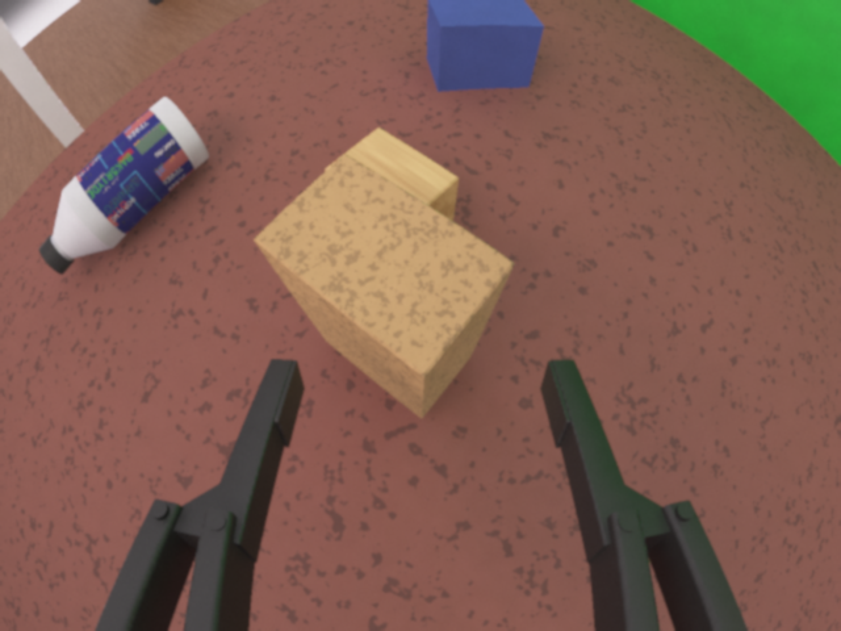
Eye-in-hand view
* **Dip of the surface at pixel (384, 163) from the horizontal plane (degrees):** 0
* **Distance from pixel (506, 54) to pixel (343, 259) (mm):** 264
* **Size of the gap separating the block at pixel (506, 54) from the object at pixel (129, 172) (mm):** 190
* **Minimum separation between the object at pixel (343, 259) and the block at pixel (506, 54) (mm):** 186
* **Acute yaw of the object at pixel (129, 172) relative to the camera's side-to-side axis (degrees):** 48
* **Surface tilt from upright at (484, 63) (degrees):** 0
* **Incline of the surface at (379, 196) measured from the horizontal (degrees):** 0
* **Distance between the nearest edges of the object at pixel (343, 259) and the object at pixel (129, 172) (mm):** 168
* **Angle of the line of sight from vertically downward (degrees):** 20
